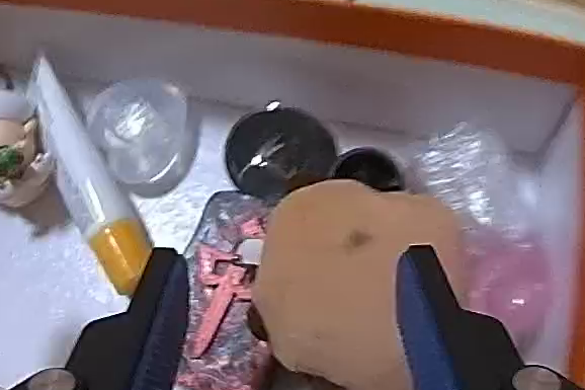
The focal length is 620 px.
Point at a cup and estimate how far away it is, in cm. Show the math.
Location: (146, 130)
Edges: (117, 82), (179, 183)
Size in the image = √((179 - 117)² + (183 - 82)²) = 119 px
Physical size ≈ 4.5 cm
Distance = focal length × physical size / size in the image = 620 × 4.5 / 119 = 23.4 cm
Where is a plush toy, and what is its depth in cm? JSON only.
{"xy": [351, 286], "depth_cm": 13.7}
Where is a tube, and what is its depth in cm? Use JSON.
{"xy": [80, 176], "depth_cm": 20.0}
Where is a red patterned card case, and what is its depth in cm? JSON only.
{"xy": [220, 327], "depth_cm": 16.4}
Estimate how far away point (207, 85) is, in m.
0.219
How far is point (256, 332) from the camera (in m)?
0.163
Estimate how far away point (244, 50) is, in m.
0.197
